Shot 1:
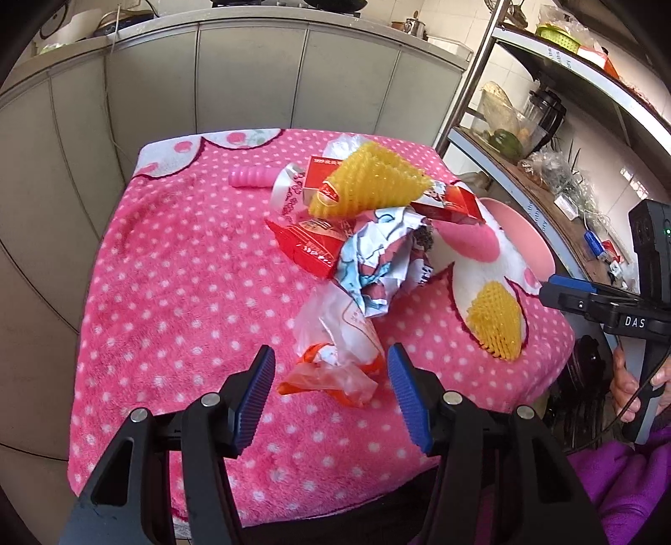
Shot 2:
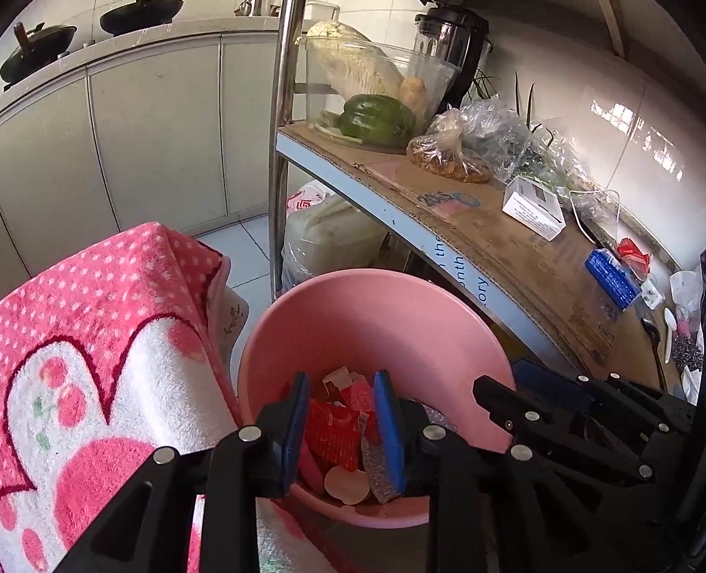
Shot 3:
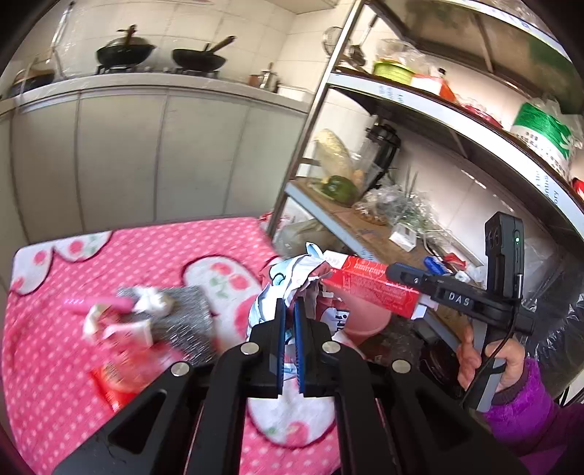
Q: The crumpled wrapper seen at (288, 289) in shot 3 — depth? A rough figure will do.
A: 12 cm.
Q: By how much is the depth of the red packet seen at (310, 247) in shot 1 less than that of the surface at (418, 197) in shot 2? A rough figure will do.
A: 10 cm.
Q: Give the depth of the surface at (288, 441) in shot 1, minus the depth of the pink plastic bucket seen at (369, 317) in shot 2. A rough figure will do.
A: -18 cm.
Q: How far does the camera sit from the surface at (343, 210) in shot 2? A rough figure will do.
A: 52 cm.
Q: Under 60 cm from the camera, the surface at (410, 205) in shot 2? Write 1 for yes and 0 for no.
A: 1
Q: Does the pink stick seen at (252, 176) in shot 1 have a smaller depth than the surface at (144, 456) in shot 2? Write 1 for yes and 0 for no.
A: 0
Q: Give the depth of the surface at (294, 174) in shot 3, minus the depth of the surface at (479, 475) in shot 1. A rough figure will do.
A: 68 cm.
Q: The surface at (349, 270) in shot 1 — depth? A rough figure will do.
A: 17 cm.
